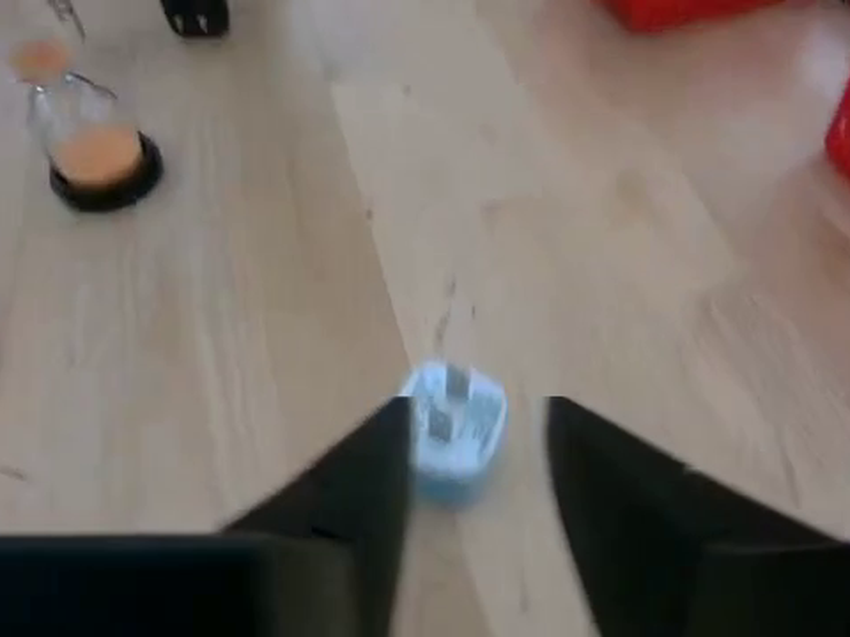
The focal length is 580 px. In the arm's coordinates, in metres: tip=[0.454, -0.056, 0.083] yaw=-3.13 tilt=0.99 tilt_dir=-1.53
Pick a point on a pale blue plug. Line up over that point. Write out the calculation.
Pale blue plug: at (454, 430)
Spot straight below the gripper: (474, 534)
Error right in the picture ≈ -0.006 m
Error up in the picture ≈ 0.023 m
Picture right, in the arm's axes = (cos(yaw), sin(yaw)) = (cos(-3.13), sin(-3.13)) = (-1.000, -0.012)
Picture up, in the arm's axes = (-sin(yaw), cos(yaw)) = (0.012, -1.000)
Move = error right × picture right + error up × picture up = -0.006 × (-1.000, -0.012) + 0.023 × (0.012, -1.000) = (0.006, -0.023) m
New position = tip + move = (0.454, -0.056) + (0.006, -0.023) = (0.460, -0.079) m
Length of the move = √(0.006² + (-0.023)²) = 0.024 m
Lined up before moving (within 0.02 m)? 0.024 ≥ 0.02, so no
